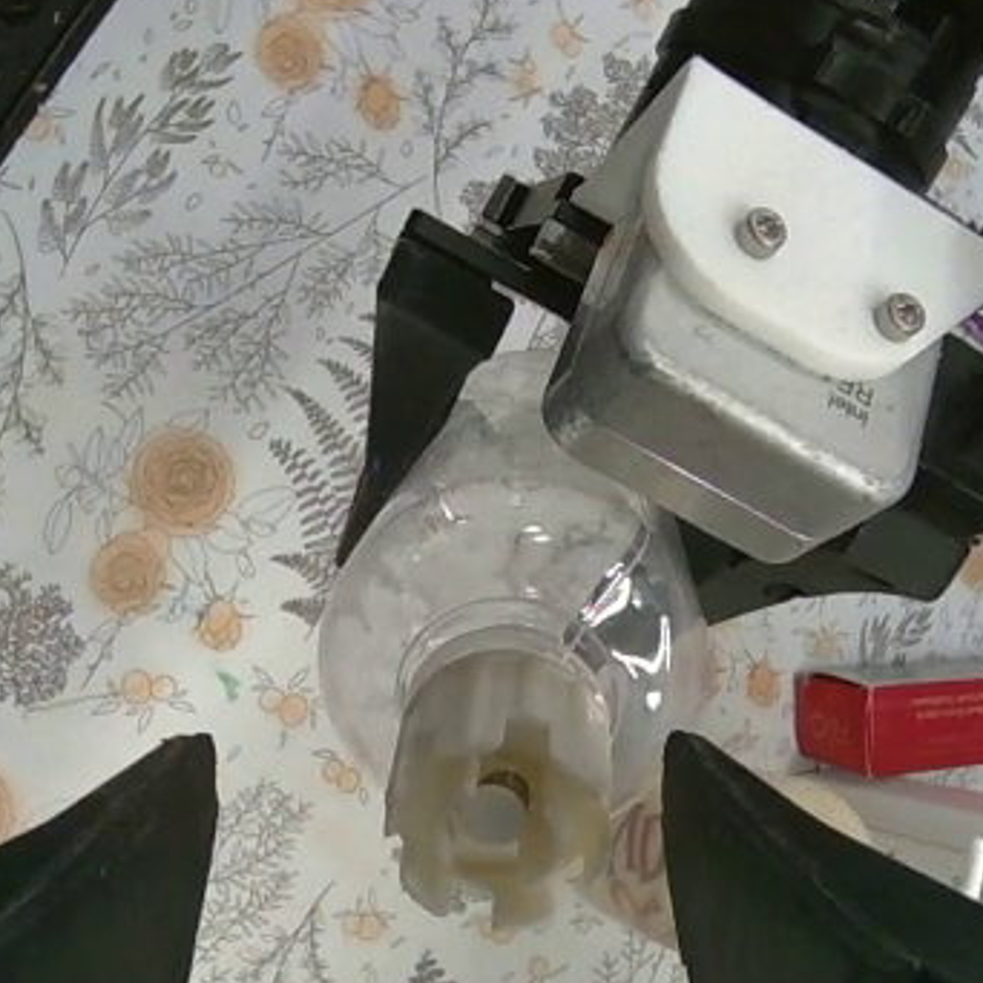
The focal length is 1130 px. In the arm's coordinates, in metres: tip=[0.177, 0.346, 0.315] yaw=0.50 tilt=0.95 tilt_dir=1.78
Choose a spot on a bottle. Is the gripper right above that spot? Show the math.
Bottle: at (513, 633)
Where the gripper would land: (428, 759)
Offset right in the image ~ 0.015 m
Offset up in the image ~ 0.017 m
Image right, in the arm's axes = (cos(yaw), sin(yaw)) = (cos(0.50), sin(0.50)) = (0.878, 0.479)
Image up, in the arm's axes = (-sin(yaw), cos(yaw)) = (-0.479, 0.878)
Move = offset right * image right + offset up * image up = 0.015 * (0.878, 0.479) + 0.017 * (-0.479, 0.878) = (0.005, 0.022) m
Target = tip + move = (0.177, 0.346) + (0.005, 0.022) = (0.182, 0.368) m
Distance to move = sqrt(0.005**2 + 0.022**2) = 0.023 m
Lined up (within 0.02 m)? 0.023 >= 0.02, so no
